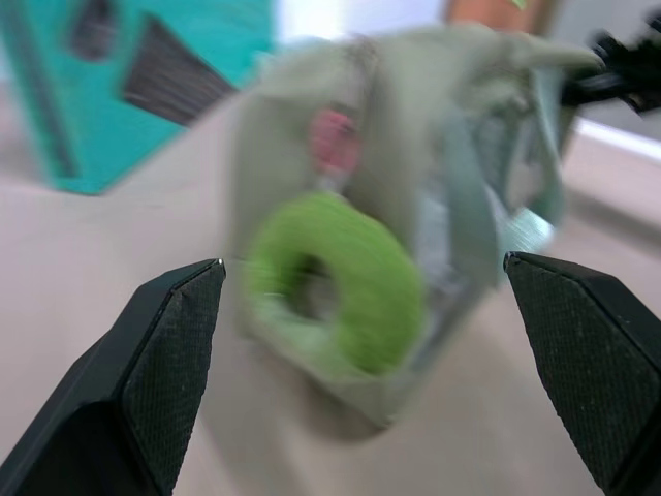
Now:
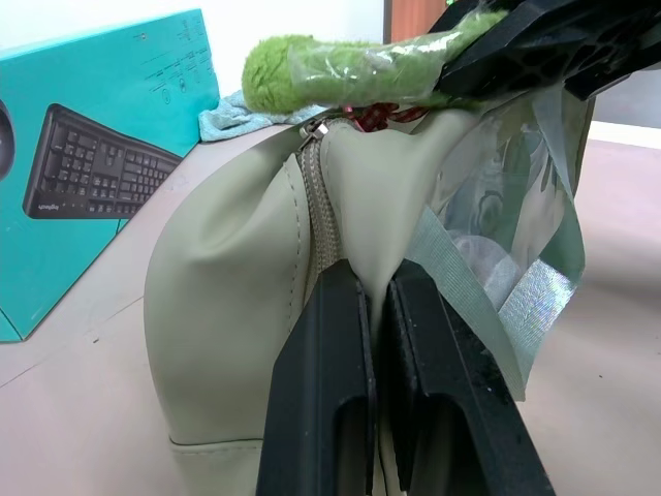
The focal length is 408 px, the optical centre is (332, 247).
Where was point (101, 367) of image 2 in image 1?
[158, 223]
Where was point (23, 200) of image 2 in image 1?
[115, 82]
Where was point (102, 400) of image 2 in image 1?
[159, 243]
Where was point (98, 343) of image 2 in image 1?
[156, 207]
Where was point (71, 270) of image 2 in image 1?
[138, 152]
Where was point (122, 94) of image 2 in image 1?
[198, 16]
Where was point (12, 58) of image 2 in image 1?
out of view
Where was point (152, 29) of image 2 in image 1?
out of view
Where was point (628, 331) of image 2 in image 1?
hidden
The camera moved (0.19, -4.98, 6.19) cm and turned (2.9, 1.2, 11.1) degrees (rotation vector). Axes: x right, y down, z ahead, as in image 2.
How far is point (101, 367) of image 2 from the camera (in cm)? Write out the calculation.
Same point in image 1: (158, 223)
Lens distortion: small
Corrected for the turn = (158, 223) rotated by (-2.9, -1.2, -11.1) degrees = (148, 279)
Disparity in y = 279 − 367 = -88 px
Pixels from centre = 279 − 247 = 32 px
Depth = (focal length × move down − pixels from centre × move ahead) ÷ disparity = (408 × (-4.98) − 32 × 6.19) ÷ (-88) = (-2031.84 − 198.08) ÷ (-88) = -2229.92 ÷ (-88) = 25.3 cm
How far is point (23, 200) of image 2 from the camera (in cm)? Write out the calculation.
Same point in image 1: (115, 82)
Lens distortion: too large to triangulate
Depth ≈ 26.8 cm
